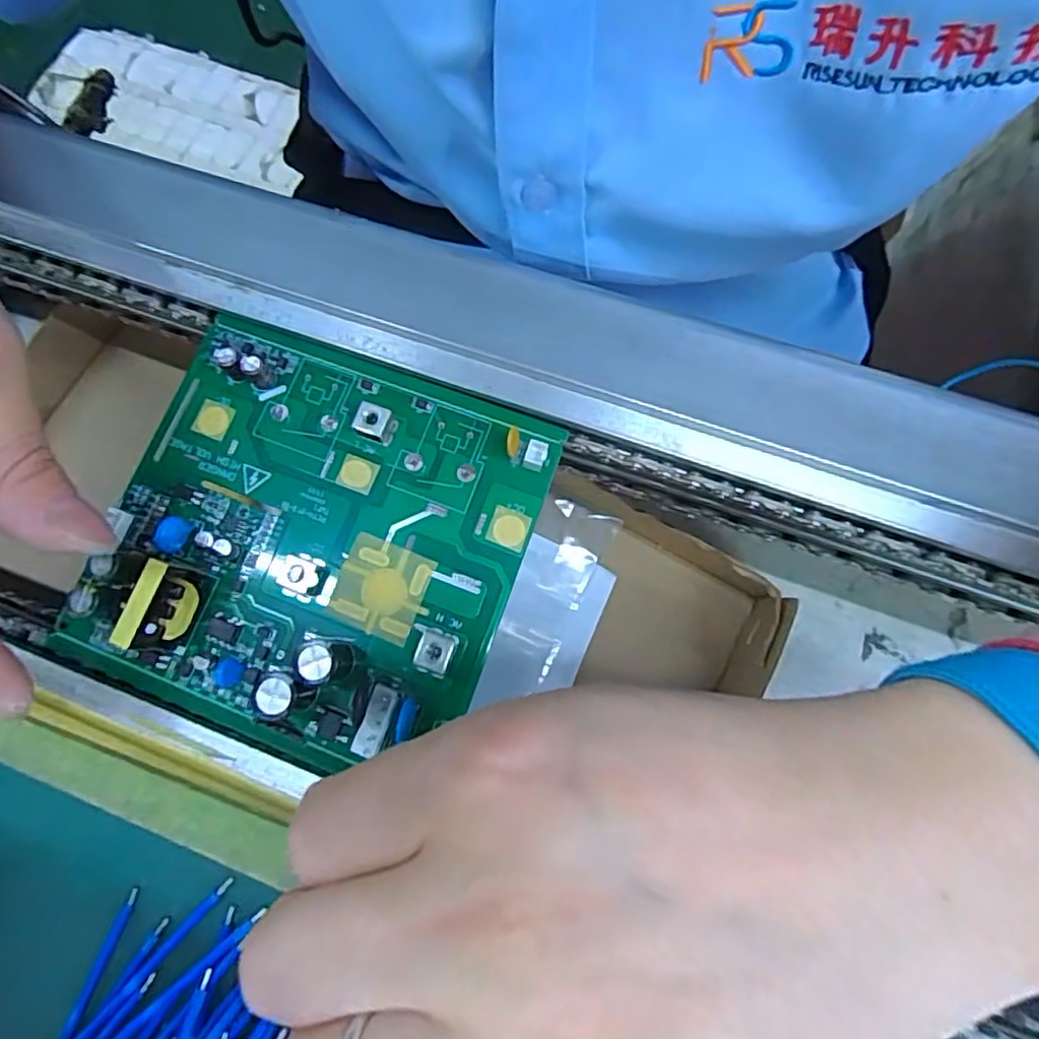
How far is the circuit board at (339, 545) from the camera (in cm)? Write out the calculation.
Opposite edges: (128, 481), (498, 628)
Real size ≈ 12.5 cm
Size in pixels = sqrt((498 - 128)^2 + (628 - 481)^2) = 398 px
Focal length ≈ 640 px
Depth = focal length * real size / size in pixels = 640 * 12.5 / 398 = 20.1 cm
